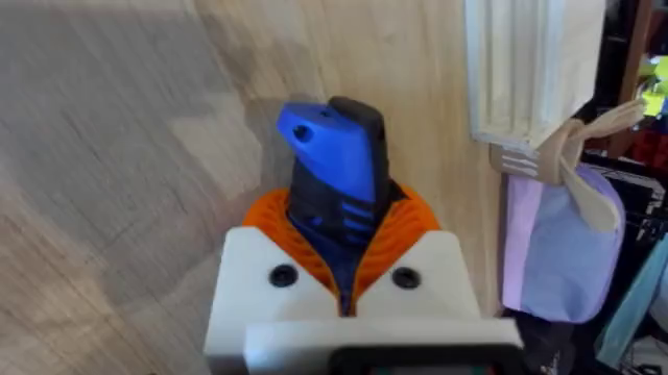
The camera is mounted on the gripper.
[request] What's the camera depth reading for the blue screwdriver at (333,166) in cm?
[reply] 17.3 centimeters
[request] What's the camera depth reading for the spot at (171,234) in cm?
[reply] 18.3 centimeters
[request] What's the camera depth reading for the spot at (288,154) in cm?
[reply] 22.5 centimeters
[request] What's the camera depth reading for the spot at (111,351) in cm?
[reply] 17.4 centimeters
[request] What's the camera depth reading for the spot at (468,167) in cm?
[reply] 39.5 centimeters
[request] What's the camera depth reading for the spot at (70,36) in cm?
[reply] 14.0 centimeters
[request] Compare the depth of the spot at (354,248) and the spot at (519,68); which is closer to the camera?
[reply] The spot at (354,248)
[request] Find the real distance, not the image one, between the blue screwdriver at (333,166) and the spot at (70,36). (Unit: cm)
[reply] 11.2 centimeters
